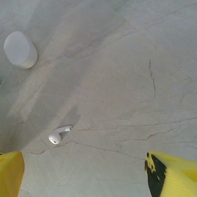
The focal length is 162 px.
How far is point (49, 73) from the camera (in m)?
0.24
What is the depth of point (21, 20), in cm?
27.9
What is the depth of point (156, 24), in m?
0.20
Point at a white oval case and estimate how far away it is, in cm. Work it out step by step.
Position in the image: (20, 50)
Endpoints: (8, 35), (32, 66)
Size in the image = √((32 − 8)² + (66 − 35)²) = 39 px
Physical size ≈ 6.1 cm
Distance from the camera = focal length × physical size / size in the image = 162 × 6.1 / 39 = 25.3 cm
